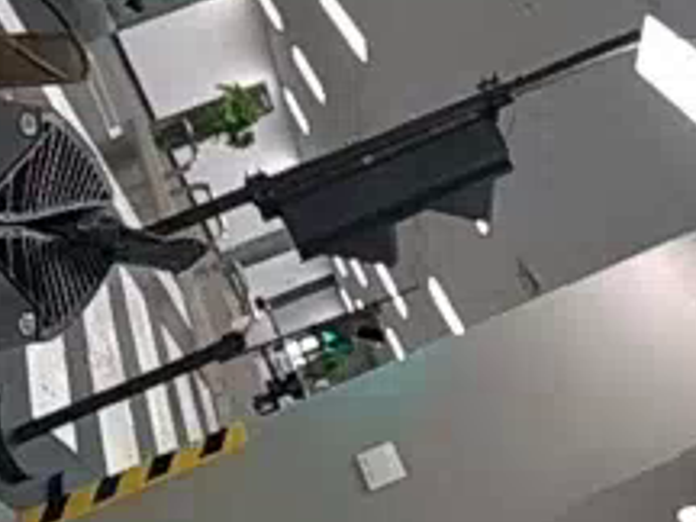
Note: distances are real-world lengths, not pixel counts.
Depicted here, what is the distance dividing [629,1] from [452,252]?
11.633 ft

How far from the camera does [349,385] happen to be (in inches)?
95.96

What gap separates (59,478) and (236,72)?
6278 millimetres

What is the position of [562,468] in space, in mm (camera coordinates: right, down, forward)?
(646, 626, 2164)

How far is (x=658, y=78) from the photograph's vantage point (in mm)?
2527

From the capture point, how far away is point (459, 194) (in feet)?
7.086

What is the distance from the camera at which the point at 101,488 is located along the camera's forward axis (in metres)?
2.364

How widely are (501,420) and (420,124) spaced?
98.0cm

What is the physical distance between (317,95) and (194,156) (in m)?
1.779

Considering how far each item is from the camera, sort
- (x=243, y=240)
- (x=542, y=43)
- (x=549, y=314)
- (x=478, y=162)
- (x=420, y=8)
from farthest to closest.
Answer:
(x=243, y=240)
(x=420, y=8)
(x=542, y=43)
(x=549, y=314)
(x=478, y=162)

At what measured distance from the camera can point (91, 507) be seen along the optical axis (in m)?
2.327

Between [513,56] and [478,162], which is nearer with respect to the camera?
[478,162]

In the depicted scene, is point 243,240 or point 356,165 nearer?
point 356,165

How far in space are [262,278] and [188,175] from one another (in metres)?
2.110

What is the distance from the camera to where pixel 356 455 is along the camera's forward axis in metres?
2.291

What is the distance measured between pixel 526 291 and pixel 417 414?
9.103 ft

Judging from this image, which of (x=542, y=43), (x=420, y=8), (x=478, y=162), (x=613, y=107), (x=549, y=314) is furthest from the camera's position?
(x=420, y=8)

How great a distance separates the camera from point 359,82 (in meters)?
7.132

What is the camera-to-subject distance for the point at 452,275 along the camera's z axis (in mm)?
6418

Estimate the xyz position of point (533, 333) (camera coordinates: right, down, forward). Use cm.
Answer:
(63.8, 24.7, 245.1)

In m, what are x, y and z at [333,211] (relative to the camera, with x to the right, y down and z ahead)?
(-0.044, -0.150, 2.063)

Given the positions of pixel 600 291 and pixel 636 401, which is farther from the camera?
pixel 600 291

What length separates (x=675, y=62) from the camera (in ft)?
7.879
